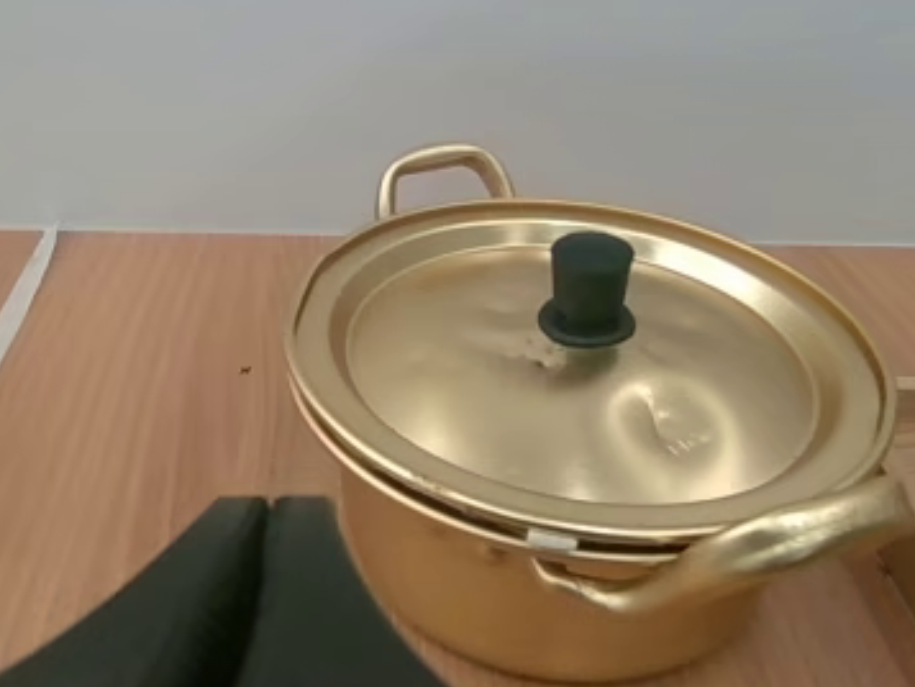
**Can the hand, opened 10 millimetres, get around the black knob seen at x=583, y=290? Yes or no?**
No.

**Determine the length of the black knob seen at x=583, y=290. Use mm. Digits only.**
32

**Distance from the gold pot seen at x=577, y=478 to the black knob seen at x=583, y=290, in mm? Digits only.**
56

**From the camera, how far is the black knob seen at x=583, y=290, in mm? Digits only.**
271

